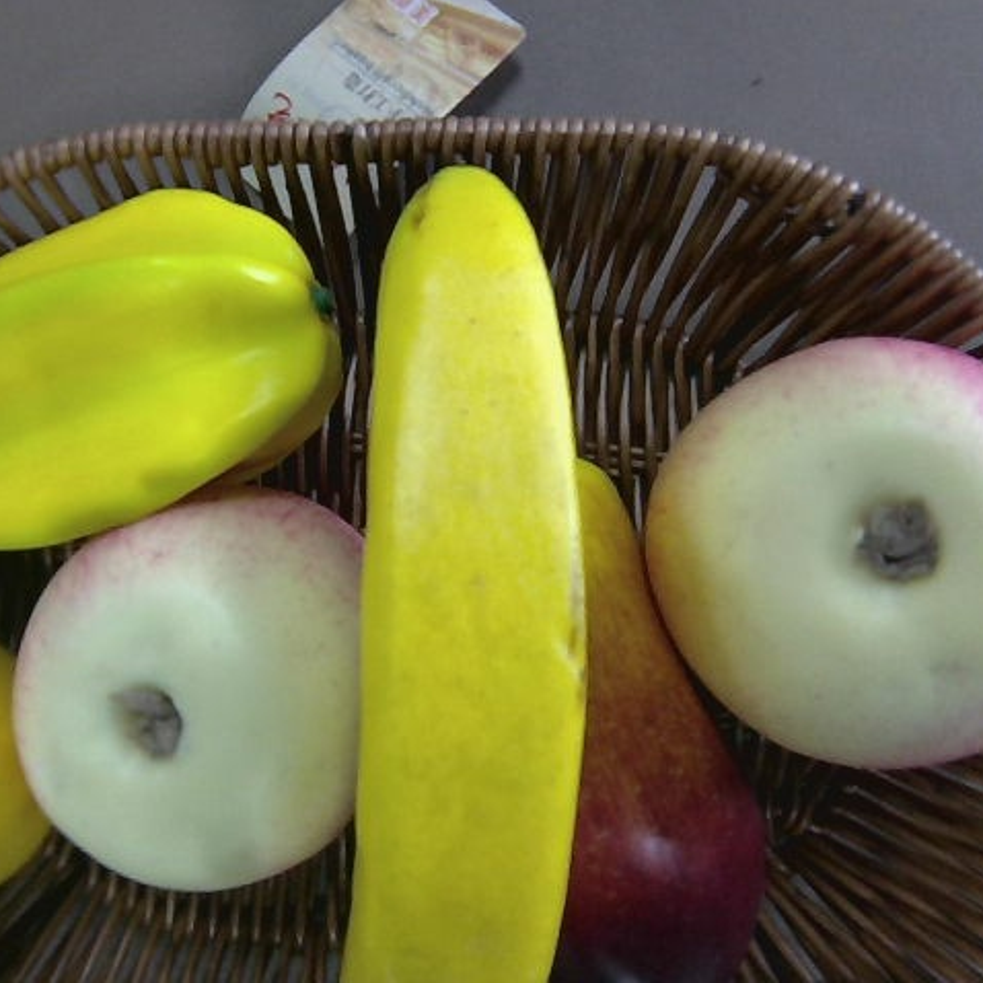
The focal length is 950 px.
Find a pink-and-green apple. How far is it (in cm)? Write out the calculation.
Location: (188, 685)
Opposite edges: (182, 889), (190, 498)
Size in pixels = √((190 − 182)² + (889 − 498)²) = 391 px
Physical size ≈ 7.4 cm
Depth = focal length × physical size ÷ size in pixels = 950 × 7.4 ÷ 391 = 18.0 cm
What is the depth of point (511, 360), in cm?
16.4
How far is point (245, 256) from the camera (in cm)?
18.3
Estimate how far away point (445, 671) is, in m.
0.152
